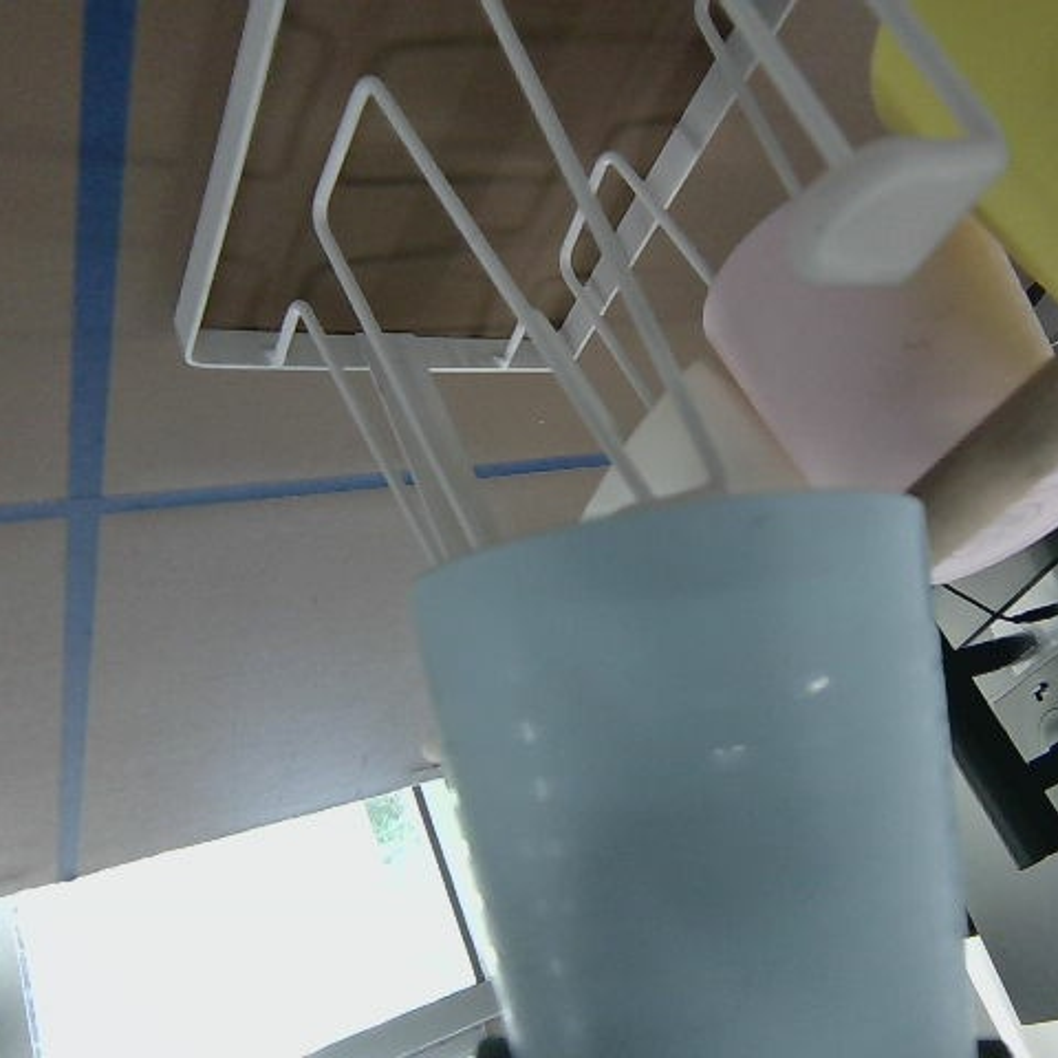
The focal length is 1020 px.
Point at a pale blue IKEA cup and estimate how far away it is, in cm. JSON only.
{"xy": [688, 695], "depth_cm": 10.2}
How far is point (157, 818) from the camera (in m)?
0.600
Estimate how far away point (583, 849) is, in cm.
10.6
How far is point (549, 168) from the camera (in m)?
0.299
